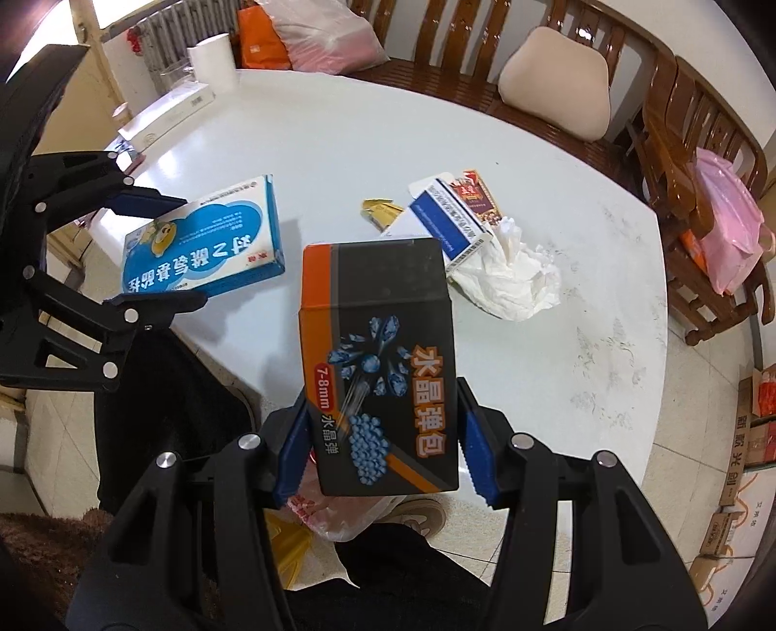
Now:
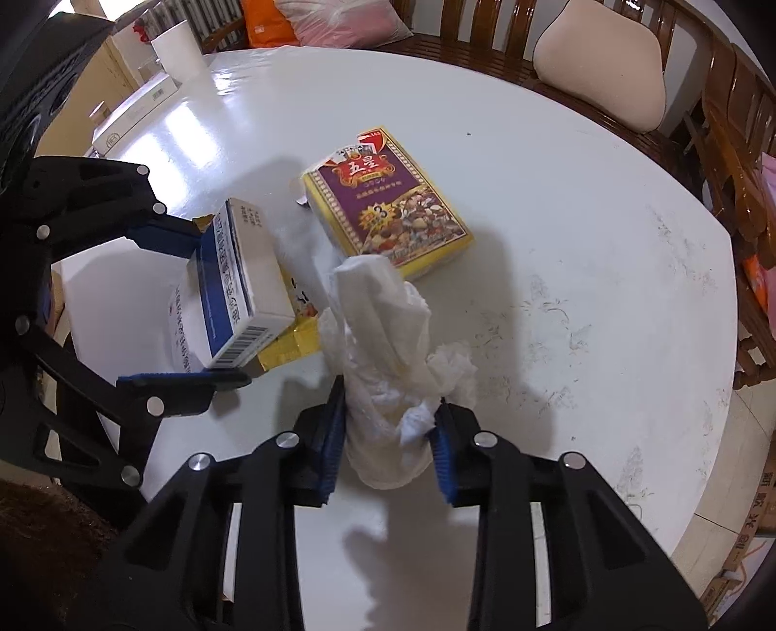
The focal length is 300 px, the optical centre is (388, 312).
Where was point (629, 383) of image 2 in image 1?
[603, 287]
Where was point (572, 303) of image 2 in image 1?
[567, 251]
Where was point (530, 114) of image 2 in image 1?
[525, 148]
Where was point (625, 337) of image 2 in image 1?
[595, 266]
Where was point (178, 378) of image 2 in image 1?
on the gripper
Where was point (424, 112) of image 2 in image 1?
[466, 147]
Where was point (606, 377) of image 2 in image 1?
[591, 284]
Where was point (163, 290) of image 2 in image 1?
hidden
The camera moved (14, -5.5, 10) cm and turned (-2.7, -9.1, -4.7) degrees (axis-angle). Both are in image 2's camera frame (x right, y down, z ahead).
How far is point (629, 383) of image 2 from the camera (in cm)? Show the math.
Same point in image 1: (603, 287)
Lens distortion: too large to triangulate
Estimated depth ~ 11.8 cm
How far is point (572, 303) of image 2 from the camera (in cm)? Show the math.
Same point in image 1: (567, 251)
Lens distortion: too large to triangulate
Estimated depth ~ 13.7 cm
